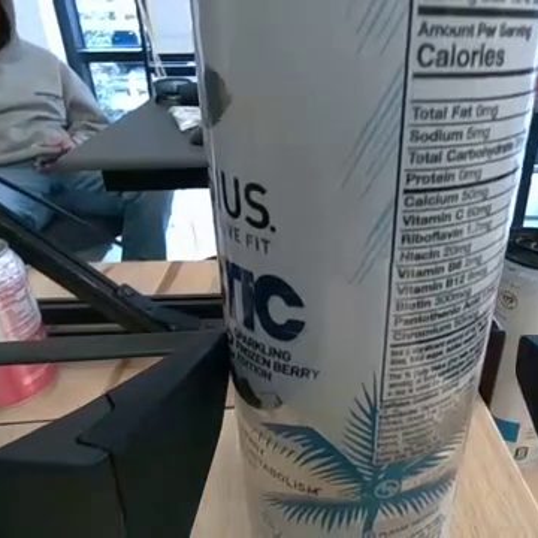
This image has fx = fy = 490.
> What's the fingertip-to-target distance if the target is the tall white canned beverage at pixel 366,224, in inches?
The tall white canned beverage at pixel 366,224 lies roughly 1.9 inches from the fingertips.
